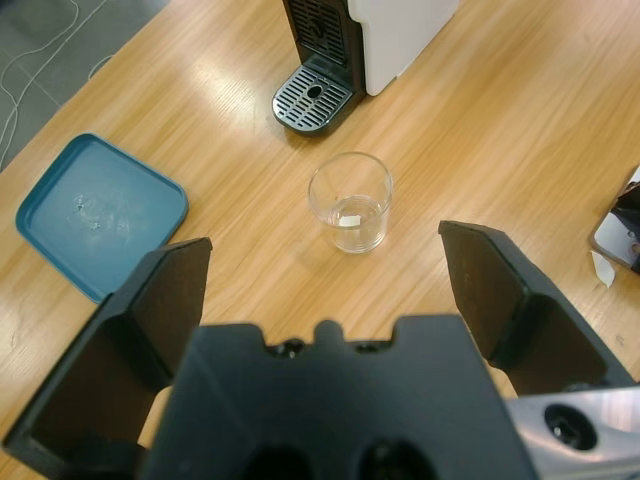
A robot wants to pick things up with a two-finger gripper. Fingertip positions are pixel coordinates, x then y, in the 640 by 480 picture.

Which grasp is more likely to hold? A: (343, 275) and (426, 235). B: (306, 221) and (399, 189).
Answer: B

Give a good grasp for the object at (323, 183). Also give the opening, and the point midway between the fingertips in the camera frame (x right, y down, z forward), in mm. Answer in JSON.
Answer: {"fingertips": [[304, 211], [400, 189]], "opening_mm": 90, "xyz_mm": [23, -54, 273]}

